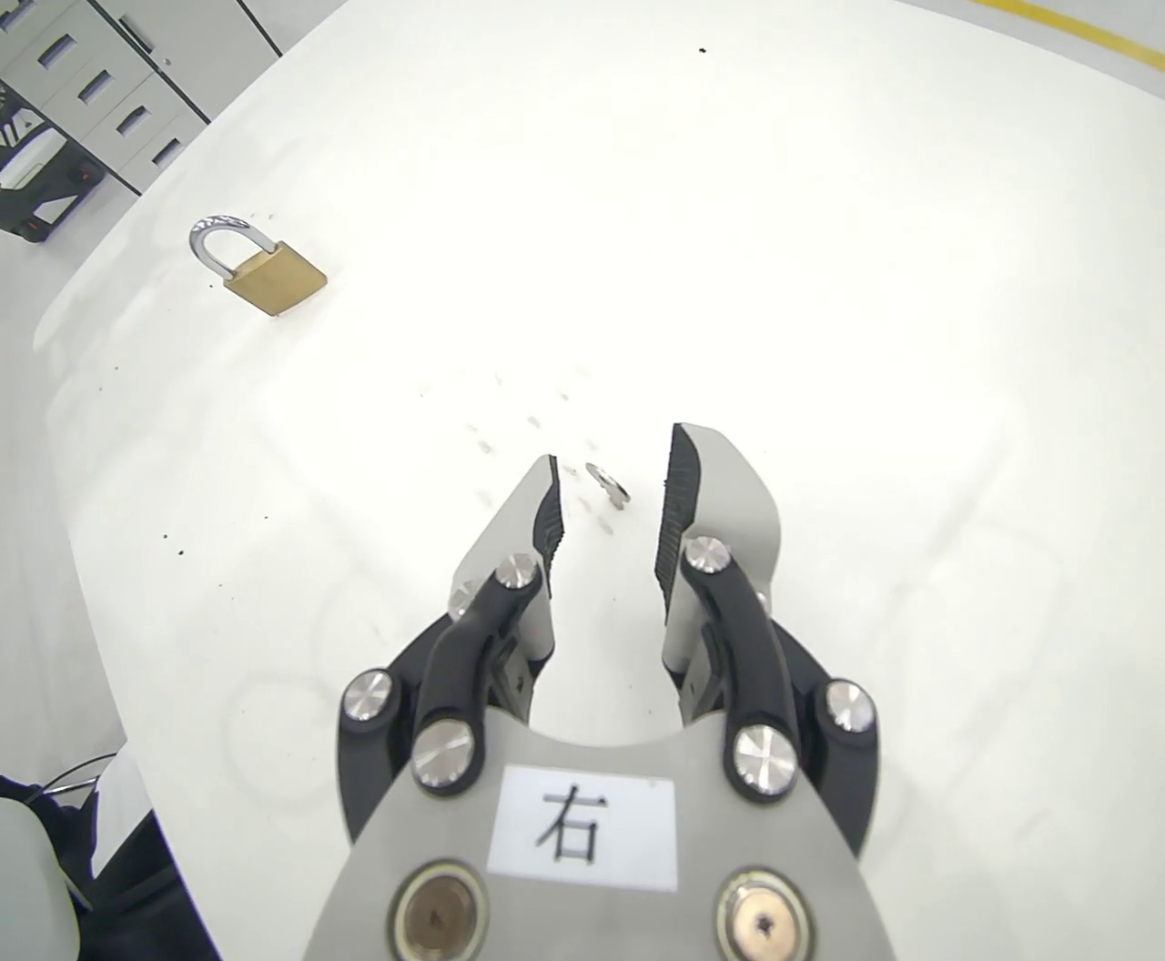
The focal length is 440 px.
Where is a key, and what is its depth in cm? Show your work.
Pixel: (612, 485)
Edge pixels: (593, 464), (625, 505)
Size in the image = √((625 - 593)² + (505 - 464)²) = 52 px
Real size ≈ 2.0 cm
Distance from the camera = focal length · real size / size in the image = 440 · 2.0 / 52 = 16.9 cm
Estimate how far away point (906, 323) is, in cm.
15.6
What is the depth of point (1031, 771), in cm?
11.1
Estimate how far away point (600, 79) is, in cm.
24.2
